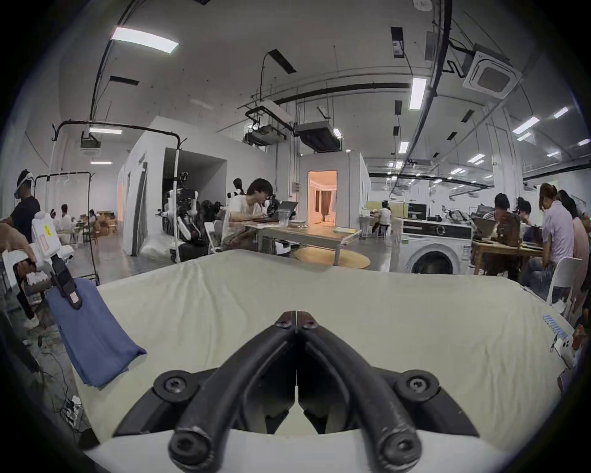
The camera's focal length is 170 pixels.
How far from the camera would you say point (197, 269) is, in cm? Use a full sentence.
The camera sees point (197, 269) at a depth of 75.9 centimetres.
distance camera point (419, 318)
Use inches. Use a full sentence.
Seen from the camera, point (419, 318) lies at a depth of 16.2 inches.
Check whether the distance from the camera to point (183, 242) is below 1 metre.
No.
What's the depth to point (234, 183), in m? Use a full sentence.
The range from the camera to point (234, 183) is 3.580 metres.
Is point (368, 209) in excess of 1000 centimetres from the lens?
No.
